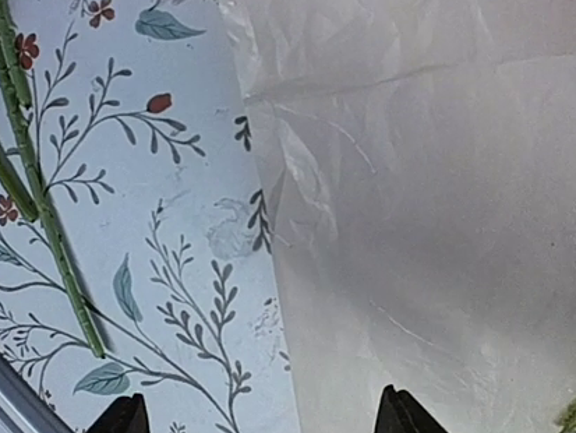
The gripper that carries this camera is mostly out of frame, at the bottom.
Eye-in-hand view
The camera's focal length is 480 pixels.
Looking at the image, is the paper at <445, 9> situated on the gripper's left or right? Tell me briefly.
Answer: Right, I think.
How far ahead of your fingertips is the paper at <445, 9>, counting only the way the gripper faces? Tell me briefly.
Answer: Approximately 9.5 centimeters.
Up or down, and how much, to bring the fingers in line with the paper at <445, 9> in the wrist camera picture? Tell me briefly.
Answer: Offset is 7.6 centimeters up.
